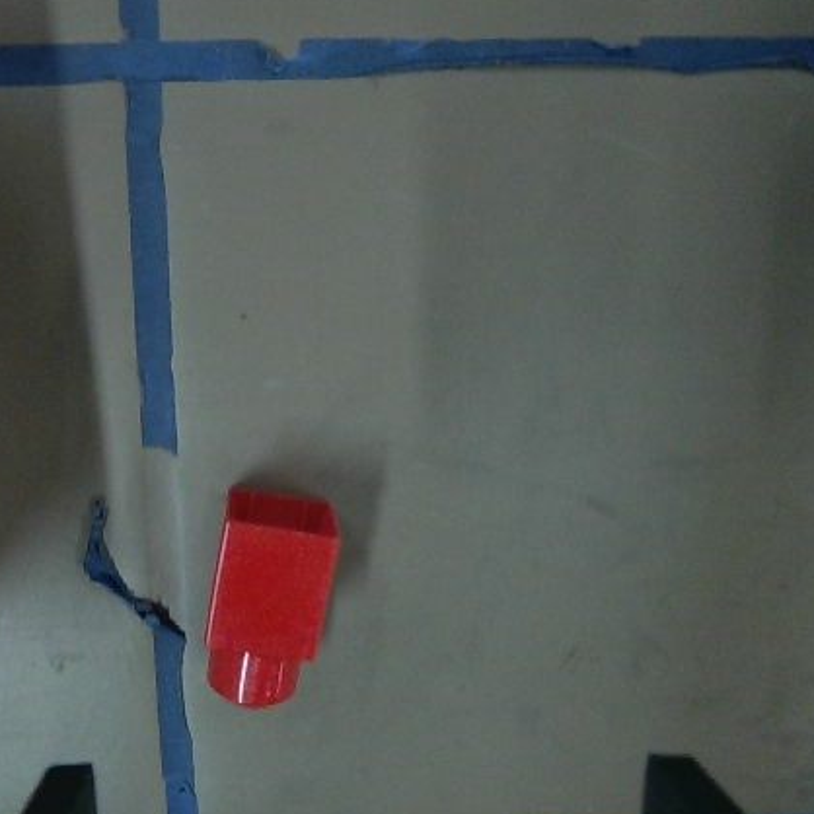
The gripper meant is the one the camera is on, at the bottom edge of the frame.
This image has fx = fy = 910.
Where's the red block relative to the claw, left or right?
Left

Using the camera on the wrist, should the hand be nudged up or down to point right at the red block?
Up

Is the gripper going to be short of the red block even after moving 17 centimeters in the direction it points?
No

